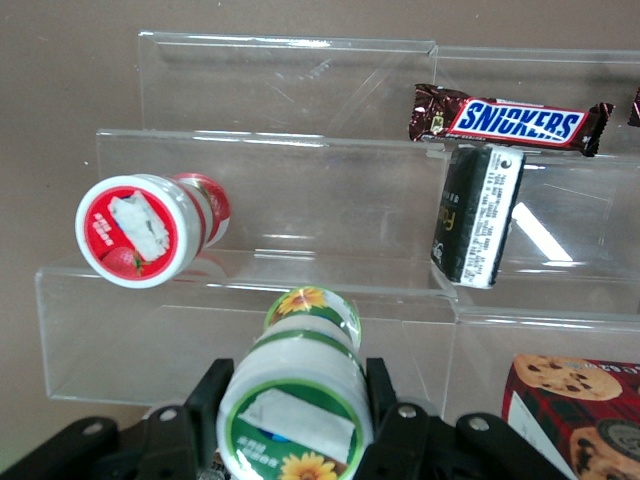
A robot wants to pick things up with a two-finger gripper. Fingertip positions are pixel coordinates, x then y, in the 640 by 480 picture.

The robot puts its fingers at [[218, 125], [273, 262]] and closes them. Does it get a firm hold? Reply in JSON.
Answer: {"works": false, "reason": "misses"}

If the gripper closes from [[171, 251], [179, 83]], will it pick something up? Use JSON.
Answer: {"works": false, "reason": "finger_hits_object"}

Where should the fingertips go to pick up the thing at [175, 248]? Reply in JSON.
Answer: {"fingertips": [[133, 156], [186, 289]]}

